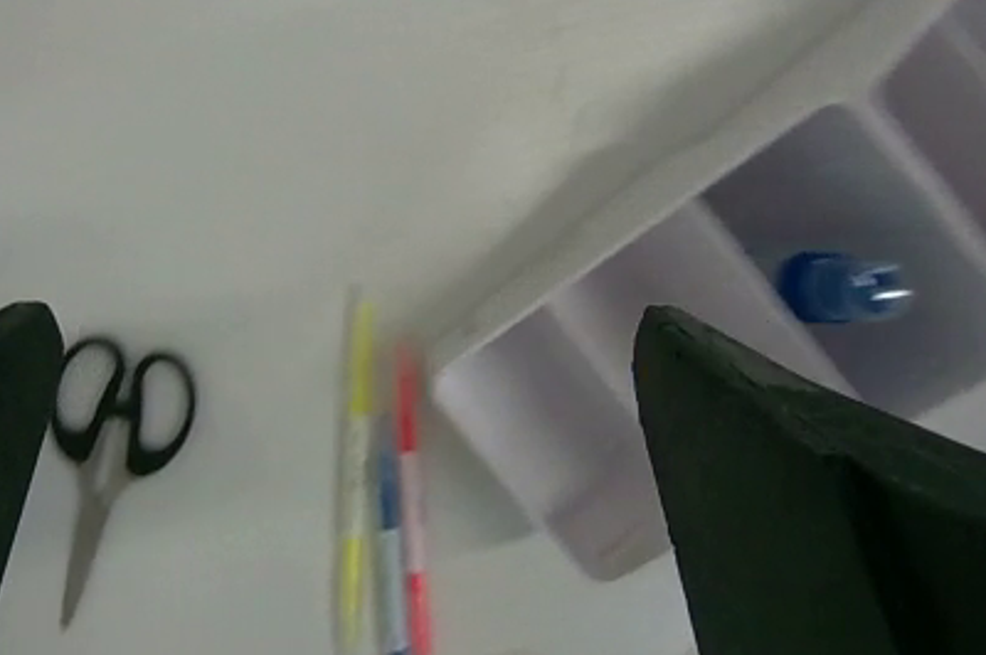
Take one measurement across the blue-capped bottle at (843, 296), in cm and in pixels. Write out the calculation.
Real span ≈ 2.1 cm
Opposite edges: (843, 252), (843, 323)
Apparent span = 323 - 252 = 71 px
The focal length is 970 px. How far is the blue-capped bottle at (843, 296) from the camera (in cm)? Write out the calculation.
Depth = focal length * real span / apparent span = 970 * 2.1 / 71 = 28.7 cm
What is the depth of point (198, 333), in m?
0.391
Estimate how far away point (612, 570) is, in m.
0.325
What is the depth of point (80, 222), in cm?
39.1
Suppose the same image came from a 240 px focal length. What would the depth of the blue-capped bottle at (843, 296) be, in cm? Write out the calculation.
Depth = focal length * real span / apparent span = 240 * 2.1 / 71 = 7.1 cm
